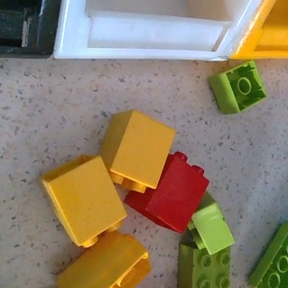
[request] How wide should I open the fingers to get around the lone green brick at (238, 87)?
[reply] Roughly 3.9 centimetres.
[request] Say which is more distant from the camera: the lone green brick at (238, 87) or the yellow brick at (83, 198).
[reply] That's the lone green brick.
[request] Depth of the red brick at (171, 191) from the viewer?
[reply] Roughly 21.4 centimetres from the viewpoint.
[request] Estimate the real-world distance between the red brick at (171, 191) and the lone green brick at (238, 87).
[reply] Close to 9.6 centimetres.
